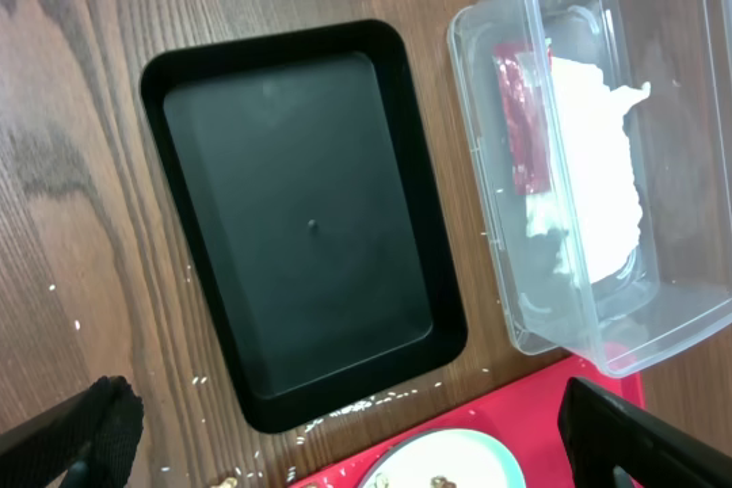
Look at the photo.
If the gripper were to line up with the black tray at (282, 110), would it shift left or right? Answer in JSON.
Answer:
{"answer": "left"}
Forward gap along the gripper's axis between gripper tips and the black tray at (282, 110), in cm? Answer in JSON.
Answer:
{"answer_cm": 28.1}
